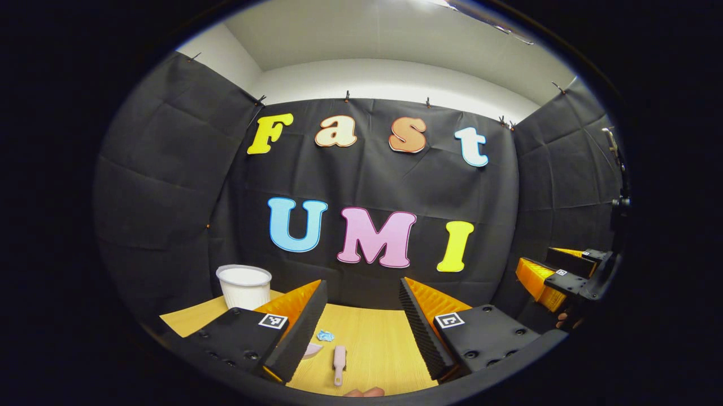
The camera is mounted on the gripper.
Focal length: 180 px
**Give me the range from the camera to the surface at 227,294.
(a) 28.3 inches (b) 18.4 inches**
(b) 18.4 inches

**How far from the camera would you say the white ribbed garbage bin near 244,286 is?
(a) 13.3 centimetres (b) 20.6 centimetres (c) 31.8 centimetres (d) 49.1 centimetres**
(d) 49.1 centimetres

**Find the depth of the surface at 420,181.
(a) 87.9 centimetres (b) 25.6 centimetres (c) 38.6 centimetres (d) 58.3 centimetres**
(a) 87.9 centimetres

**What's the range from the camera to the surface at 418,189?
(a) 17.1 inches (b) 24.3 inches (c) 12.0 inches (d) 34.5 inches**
(d) 34.5 inches

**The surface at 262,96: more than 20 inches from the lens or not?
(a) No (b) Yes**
(b) Yes

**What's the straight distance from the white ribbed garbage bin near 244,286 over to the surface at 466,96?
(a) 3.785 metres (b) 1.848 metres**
(b) 1.848 metres

